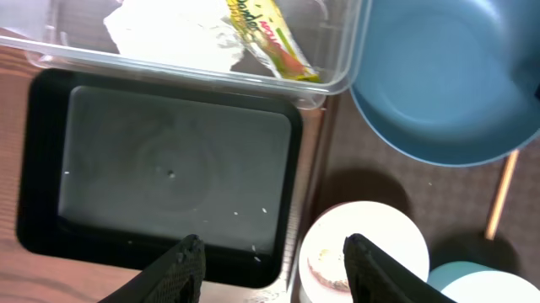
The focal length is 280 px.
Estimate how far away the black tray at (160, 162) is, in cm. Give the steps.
Real span: about 27.3 cm
Opposite edges: (23, 161), (290, 196)
Apparent span = sqrt((290 - 23)^2 + (196 - 161)^2) = 269 px
Distance = focal length * real span / apparent span = 280 * 27.3 / 269 = 28.4 cm
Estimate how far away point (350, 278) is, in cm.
8.2
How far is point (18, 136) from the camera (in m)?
0.312
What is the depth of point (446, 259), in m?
0.298
